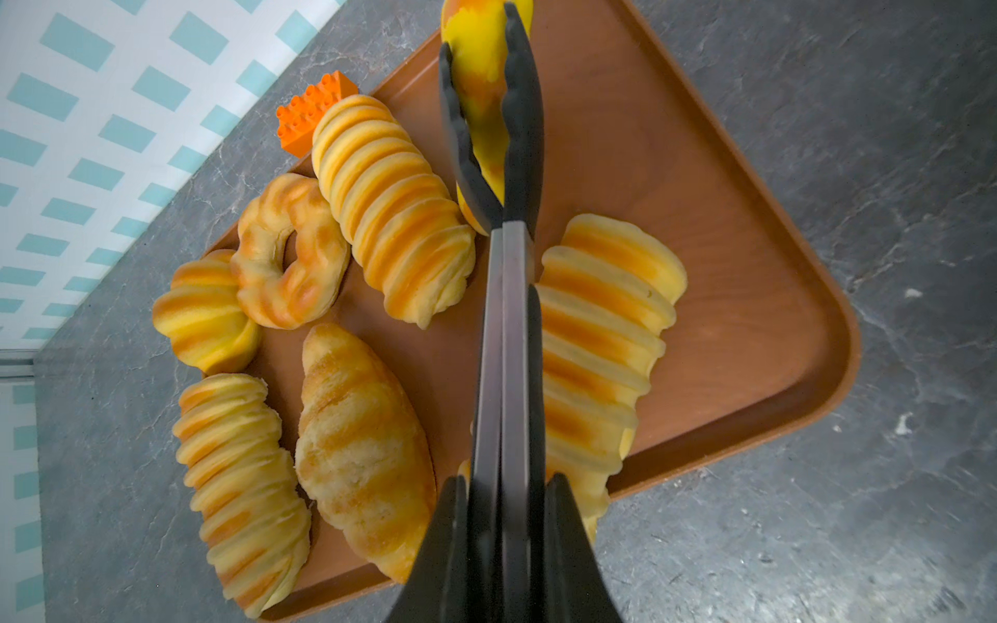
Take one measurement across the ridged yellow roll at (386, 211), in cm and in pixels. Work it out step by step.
Real span: about 6.4 cm
Edge pixels: (345, 237), (439, 179)
Apparent span = sqrt((439 - 345)^2 + (237 - 179)^2) = 110 px
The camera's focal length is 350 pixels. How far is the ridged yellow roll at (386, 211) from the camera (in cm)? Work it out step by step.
Depth = focal length * real span / apparent span = 350 * 6.4 / 110 = 20.4 cm
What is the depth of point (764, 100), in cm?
16.1
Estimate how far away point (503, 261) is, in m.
0.103
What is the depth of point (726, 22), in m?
0.171
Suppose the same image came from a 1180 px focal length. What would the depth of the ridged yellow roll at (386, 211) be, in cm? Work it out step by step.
Depth = focal length * real span / apparent span = 1180 * 6.4 / 110 = 68.7 cm
